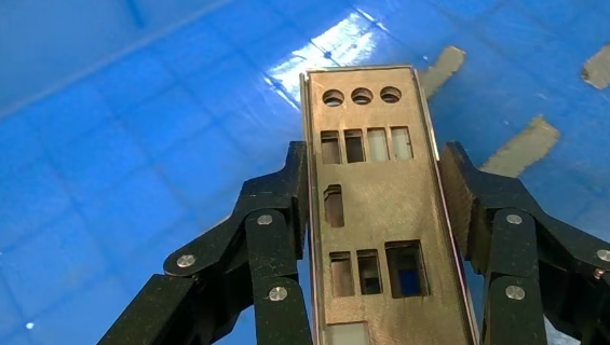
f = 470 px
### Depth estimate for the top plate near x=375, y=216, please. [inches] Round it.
6 in.

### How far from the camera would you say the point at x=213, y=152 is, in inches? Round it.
8 in.

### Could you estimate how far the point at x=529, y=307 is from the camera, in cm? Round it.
9 cm.

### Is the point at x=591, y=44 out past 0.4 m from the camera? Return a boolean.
False

